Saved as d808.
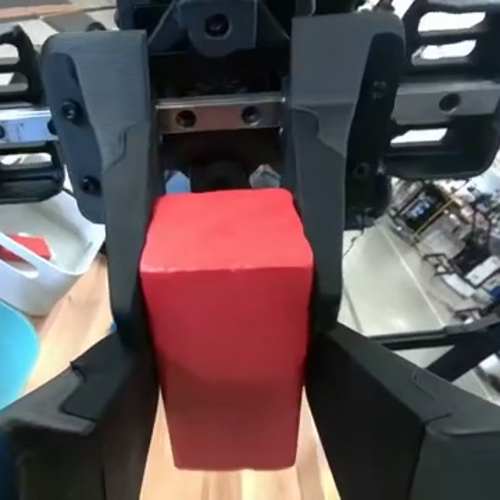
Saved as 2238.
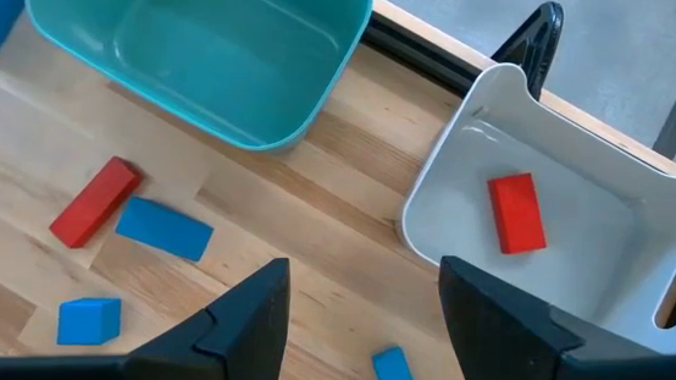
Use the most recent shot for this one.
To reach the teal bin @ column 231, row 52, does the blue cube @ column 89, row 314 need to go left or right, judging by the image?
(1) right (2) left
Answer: (1) right
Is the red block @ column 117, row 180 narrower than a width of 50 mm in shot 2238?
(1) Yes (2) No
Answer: (1) Yes
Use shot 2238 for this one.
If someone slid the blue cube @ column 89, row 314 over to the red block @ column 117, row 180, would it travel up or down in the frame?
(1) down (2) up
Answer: (2) up
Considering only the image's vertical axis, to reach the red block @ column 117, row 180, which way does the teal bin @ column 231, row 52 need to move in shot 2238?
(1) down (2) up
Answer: (1) down
